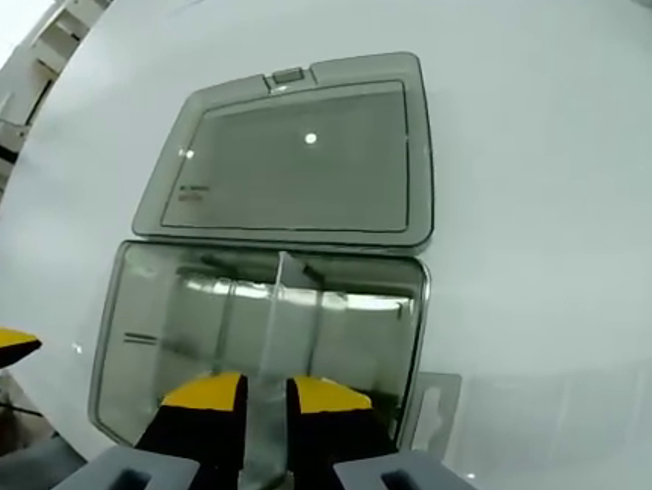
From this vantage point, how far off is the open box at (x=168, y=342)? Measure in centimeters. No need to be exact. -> 18 centimeters
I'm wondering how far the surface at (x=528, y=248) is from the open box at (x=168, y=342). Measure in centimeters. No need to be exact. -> 22 centimeters
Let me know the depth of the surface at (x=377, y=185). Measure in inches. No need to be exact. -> 6 inches
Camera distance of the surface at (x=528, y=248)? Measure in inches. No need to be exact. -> 5 inches
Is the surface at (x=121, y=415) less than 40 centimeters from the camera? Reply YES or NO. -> YES
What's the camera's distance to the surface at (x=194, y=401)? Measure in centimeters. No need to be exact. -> 8 centimeters
